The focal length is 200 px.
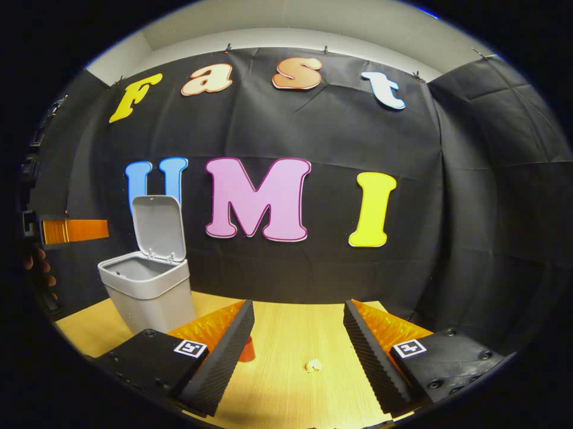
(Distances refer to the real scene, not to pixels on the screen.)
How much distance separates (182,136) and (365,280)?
949mm

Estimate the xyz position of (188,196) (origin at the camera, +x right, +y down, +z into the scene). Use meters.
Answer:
(-0.357, -0.077, 0.625)

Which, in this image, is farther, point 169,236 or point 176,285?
point 169,236

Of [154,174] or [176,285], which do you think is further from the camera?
[154,174]

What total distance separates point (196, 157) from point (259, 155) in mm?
240

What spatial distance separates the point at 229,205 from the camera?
0.621 meters

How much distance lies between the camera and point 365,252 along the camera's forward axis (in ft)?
2.131

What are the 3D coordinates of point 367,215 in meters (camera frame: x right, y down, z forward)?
(0.289, 0.002, 0.632)

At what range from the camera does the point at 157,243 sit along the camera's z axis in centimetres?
40.8

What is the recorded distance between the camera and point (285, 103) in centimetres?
59.8

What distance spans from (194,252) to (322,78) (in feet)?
3.111

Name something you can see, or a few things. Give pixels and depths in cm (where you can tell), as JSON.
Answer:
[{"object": "bin", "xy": [149, 295], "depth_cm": 27.4}, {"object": "can", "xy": [247, 351]}, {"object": "small crumpled paper", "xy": [314, 366]}, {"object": "light wooden table", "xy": [290, 393]}]

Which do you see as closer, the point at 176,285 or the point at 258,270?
the point at 176,285

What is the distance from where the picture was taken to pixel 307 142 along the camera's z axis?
60.5 centimetres

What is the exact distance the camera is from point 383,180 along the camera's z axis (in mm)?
618

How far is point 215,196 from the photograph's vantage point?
617 mm

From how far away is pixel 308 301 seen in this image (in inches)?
26.67

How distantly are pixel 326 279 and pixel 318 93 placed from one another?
820 mm
